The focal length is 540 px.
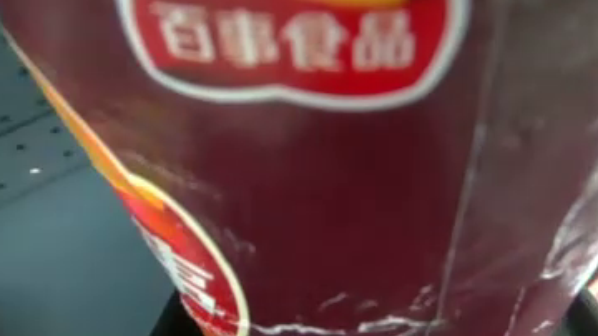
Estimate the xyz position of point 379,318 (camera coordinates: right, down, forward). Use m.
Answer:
(0.008, 0.015, 0.054)

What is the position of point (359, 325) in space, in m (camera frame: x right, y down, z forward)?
(0.006, 0.016, 0.056)

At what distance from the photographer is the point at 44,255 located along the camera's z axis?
353mm

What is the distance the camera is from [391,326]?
55 millimetres

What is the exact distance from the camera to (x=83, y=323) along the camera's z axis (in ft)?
1.059

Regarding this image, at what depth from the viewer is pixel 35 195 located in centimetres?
38.3

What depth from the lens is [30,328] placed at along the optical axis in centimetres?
32.0

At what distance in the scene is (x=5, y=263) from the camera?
0.348 m

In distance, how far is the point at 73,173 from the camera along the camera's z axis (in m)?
0.397

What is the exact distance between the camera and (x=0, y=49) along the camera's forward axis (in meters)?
0.317

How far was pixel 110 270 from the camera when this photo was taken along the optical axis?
1.139 feet
